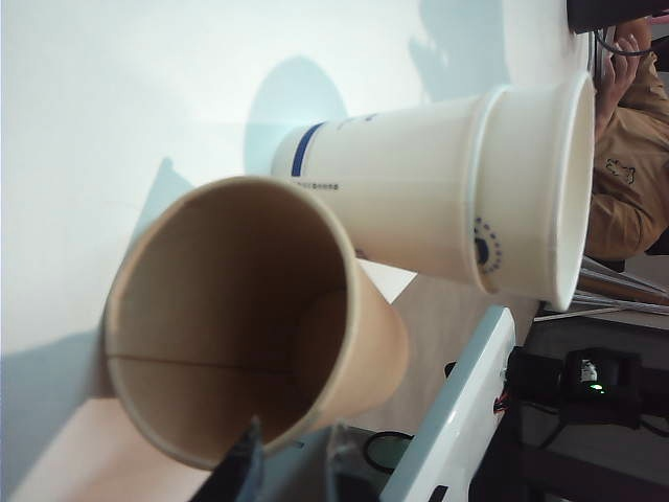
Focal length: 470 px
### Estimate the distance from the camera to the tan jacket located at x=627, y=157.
Approximately 48.7 in

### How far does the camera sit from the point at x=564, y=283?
Approximately 6.2 in

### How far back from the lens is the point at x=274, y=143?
Approximately 7.6 in

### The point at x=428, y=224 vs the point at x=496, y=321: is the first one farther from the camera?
No

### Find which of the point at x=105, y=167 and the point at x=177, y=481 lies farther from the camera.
The point at x=177, y=481

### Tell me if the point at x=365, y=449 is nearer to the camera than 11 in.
No

